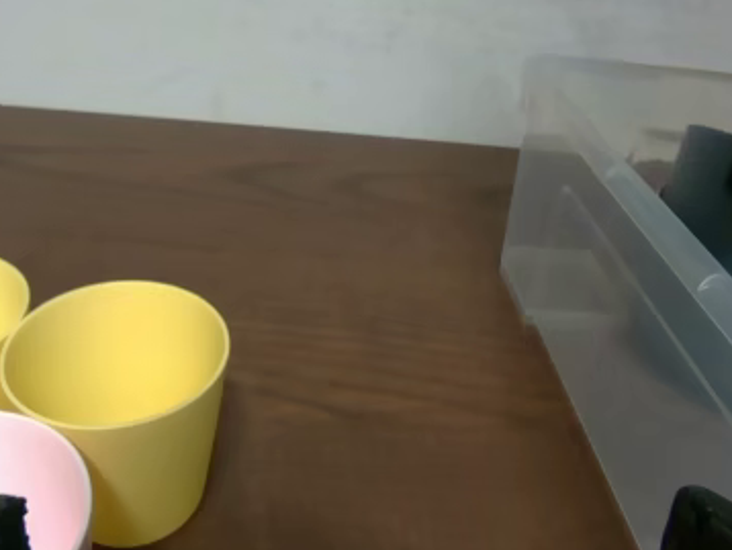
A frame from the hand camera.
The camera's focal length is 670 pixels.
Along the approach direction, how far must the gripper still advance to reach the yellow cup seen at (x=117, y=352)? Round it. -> Looks like 16 centimetres.
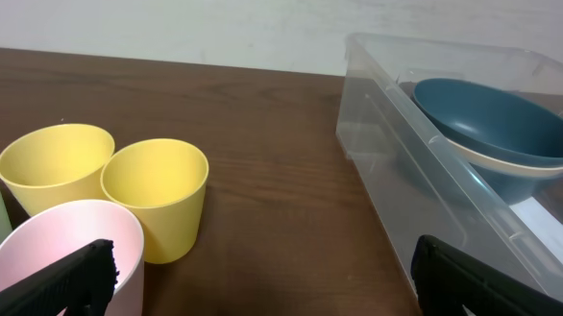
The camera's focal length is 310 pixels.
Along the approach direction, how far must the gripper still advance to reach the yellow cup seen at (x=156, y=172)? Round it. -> Looks like 16 centimetres.
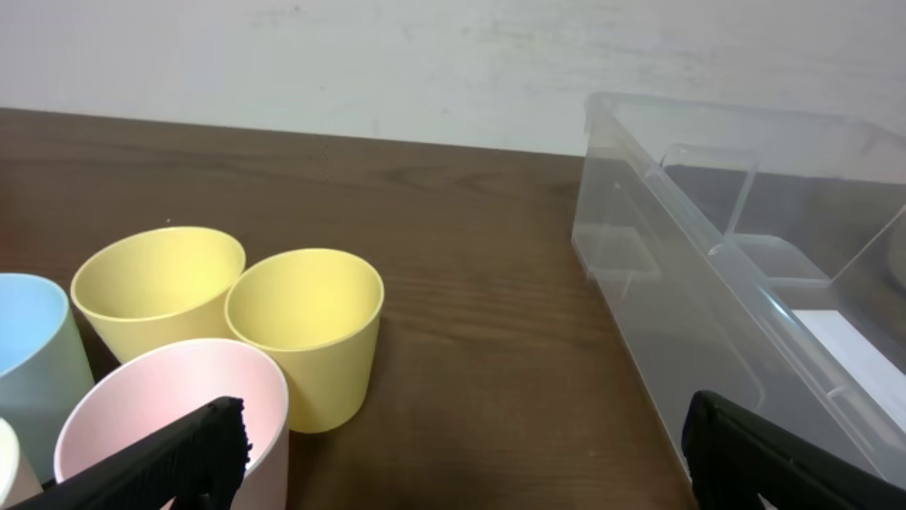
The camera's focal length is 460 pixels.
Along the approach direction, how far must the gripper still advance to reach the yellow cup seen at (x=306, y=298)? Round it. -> Looks like 16 centimetres.
